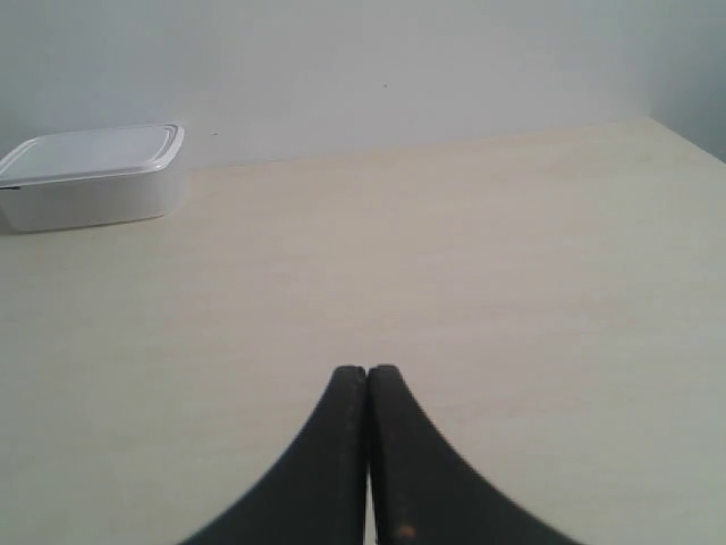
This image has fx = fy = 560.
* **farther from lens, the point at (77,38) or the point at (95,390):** the point at (77,38)
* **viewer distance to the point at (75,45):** 62.3 cm
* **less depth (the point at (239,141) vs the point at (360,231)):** the point at (360,231)
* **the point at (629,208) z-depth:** 53.5 cm
